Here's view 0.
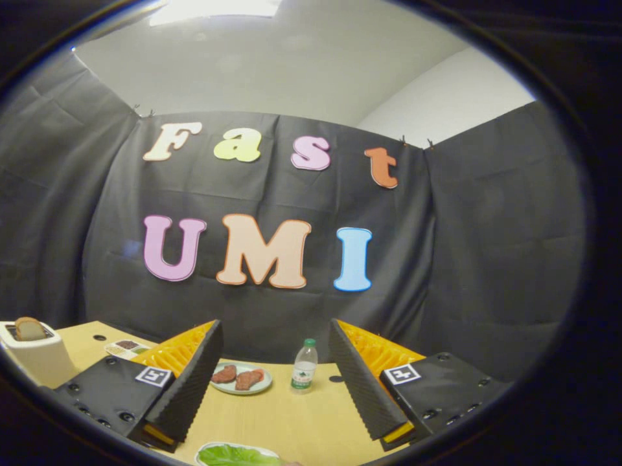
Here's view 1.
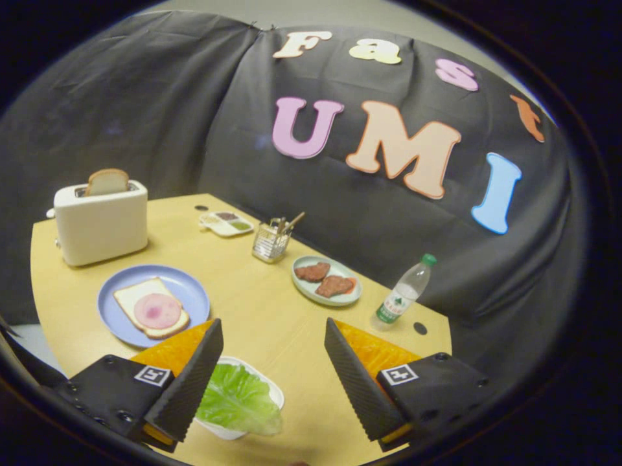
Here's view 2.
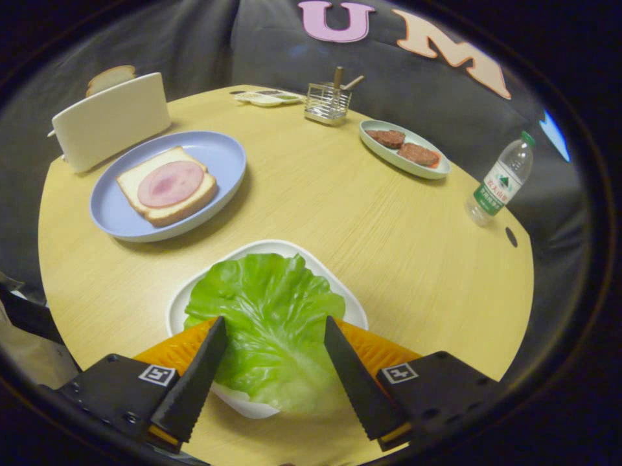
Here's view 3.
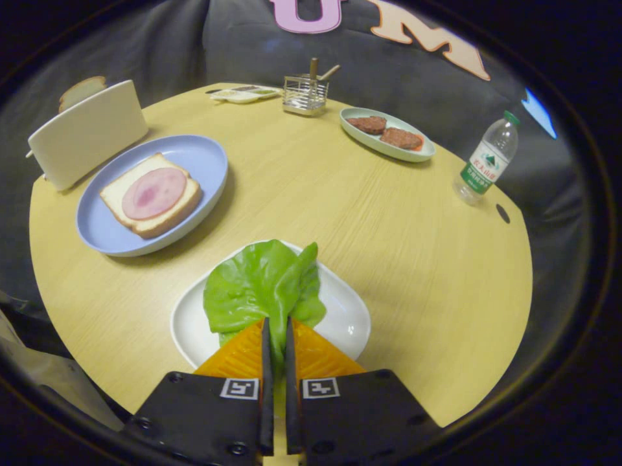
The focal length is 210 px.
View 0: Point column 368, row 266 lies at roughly ninety centimetres from the camera.
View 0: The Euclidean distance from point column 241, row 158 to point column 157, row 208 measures forty-eight centimetres.
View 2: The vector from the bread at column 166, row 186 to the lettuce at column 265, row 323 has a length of nineteen centimetres.
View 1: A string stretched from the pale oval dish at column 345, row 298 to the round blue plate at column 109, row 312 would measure fifty-two centimetres.
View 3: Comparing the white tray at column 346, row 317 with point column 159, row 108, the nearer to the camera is the white tray at column 346, row 317.
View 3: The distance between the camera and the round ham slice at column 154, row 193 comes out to eighteen centimetres.
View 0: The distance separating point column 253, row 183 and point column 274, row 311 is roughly sixty-three centimetres.
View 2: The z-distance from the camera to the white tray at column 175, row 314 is fourteen centimetres.
